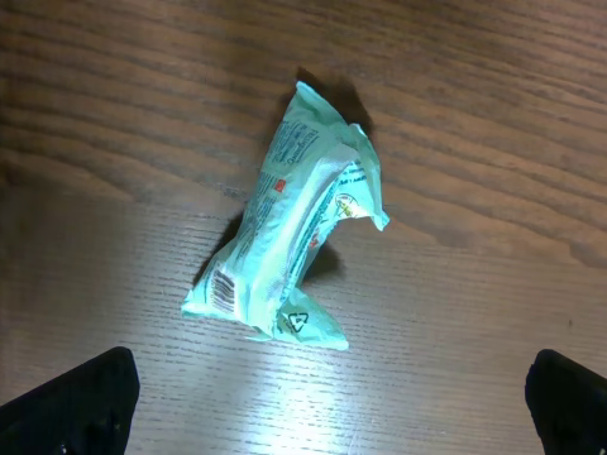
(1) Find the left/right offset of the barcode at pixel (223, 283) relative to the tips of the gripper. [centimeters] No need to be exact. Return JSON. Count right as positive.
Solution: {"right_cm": -5}
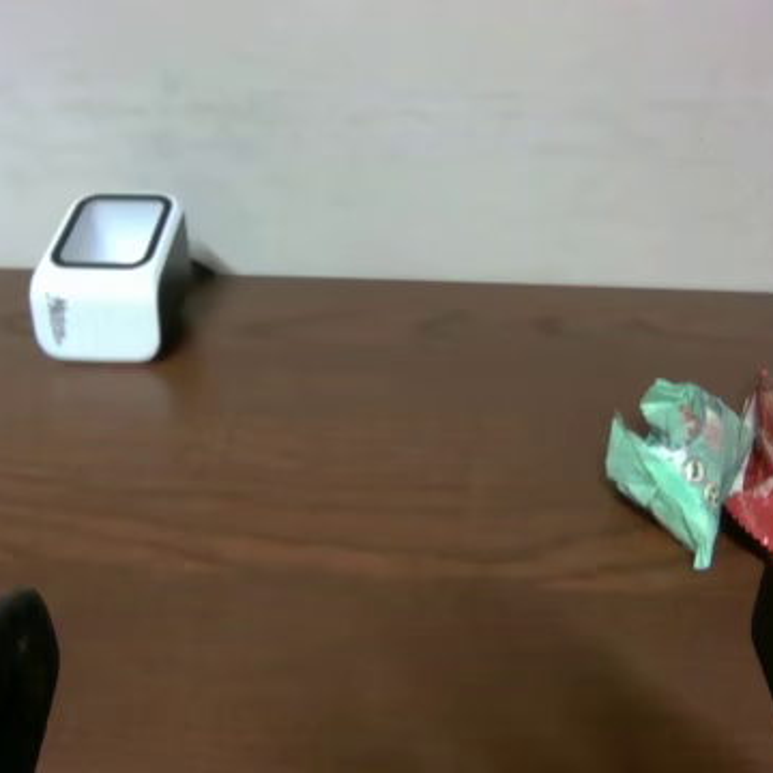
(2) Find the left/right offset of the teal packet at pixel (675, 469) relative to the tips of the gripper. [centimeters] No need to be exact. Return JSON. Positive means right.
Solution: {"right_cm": 14}
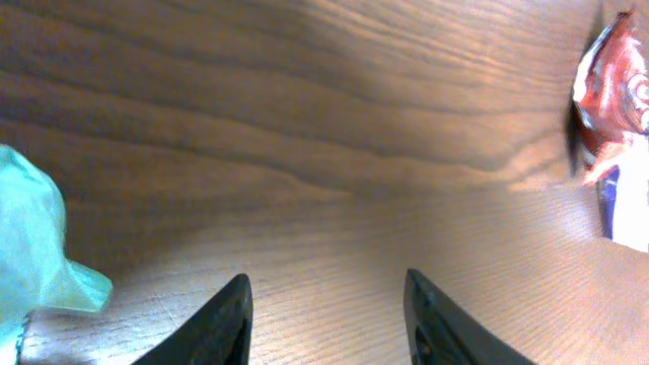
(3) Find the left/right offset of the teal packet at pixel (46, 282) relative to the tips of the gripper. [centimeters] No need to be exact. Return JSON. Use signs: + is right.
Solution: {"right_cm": -8}
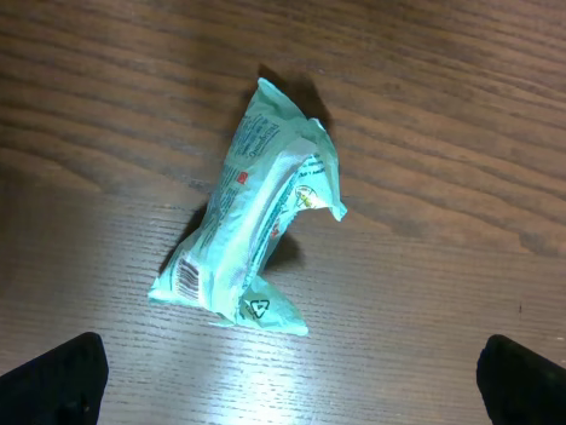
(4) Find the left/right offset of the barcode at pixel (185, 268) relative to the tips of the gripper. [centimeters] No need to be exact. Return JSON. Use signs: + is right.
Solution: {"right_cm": -5}
